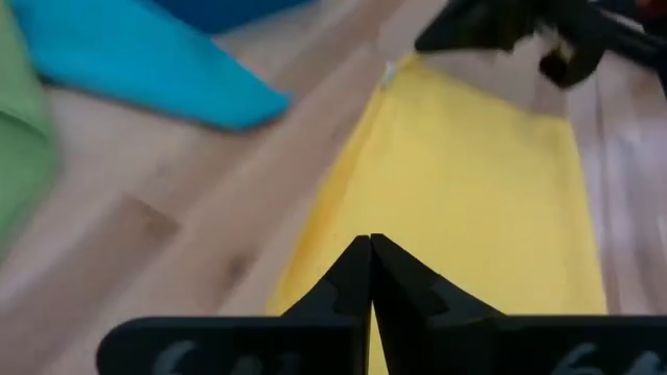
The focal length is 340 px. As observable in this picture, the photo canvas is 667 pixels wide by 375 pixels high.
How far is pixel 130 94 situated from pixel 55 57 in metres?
0.06

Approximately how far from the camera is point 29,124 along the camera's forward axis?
7.50 inches

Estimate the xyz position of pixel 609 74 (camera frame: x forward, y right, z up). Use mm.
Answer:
(454, 371, 159)

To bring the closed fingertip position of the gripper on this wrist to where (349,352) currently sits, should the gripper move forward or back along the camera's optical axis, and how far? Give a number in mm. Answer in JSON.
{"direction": "back", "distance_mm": 74}

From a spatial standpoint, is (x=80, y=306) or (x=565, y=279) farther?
(x=565, y=279)

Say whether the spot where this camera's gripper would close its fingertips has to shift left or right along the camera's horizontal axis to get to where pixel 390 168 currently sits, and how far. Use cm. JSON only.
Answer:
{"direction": "right", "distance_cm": 3.0}

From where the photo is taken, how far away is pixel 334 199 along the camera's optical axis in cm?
22.1

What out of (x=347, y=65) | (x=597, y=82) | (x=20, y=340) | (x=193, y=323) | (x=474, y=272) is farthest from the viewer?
(x=597, y=82)

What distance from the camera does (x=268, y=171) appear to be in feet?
0.73

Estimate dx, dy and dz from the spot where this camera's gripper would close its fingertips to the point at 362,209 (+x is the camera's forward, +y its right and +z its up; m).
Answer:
(0.113, 0.007, 0.007)

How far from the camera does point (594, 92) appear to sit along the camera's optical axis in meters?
0.41

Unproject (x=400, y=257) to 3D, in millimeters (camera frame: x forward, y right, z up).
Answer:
(85, 16, -17)

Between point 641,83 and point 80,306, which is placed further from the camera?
point 641,83

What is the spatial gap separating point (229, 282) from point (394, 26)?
0.33 m

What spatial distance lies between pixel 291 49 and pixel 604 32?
24.0 centimetres

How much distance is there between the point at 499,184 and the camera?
27.0cm

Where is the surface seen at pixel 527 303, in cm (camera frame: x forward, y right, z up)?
(21.2, 12.1, -7.2)

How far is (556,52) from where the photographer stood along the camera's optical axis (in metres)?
0.27

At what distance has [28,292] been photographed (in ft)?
0.49

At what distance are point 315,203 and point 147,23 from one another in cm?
18.8

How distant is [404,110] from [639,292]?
220mm

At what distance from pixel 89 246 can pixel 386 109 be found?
228 millimetres

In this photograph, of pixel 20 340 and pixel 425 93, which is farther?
pixel 425 93

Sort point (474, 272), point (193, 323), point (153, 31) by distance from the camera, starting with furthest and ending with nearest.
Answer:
point (153, 31)
point (474, 272)
point (193, 323)

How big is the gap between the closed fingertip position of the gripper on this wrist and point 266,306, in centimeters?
8.8

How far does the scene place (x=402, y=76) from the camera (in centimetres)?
32.6

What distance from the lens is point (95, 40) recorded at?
0.773ft
